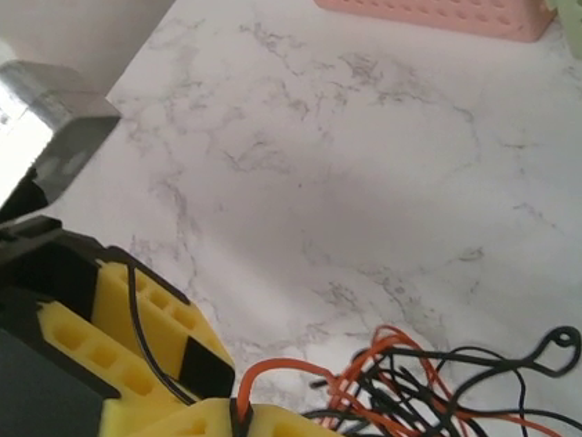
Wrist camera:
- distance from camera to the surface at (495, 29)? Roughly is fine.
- approx. 36 cm
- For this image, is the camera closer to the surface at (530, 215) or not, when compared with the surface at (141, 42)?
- yes
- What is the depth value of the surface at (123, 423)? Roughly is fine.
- approx. 13 cm
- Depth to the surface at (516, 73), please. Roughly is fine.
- approx. 35 cm
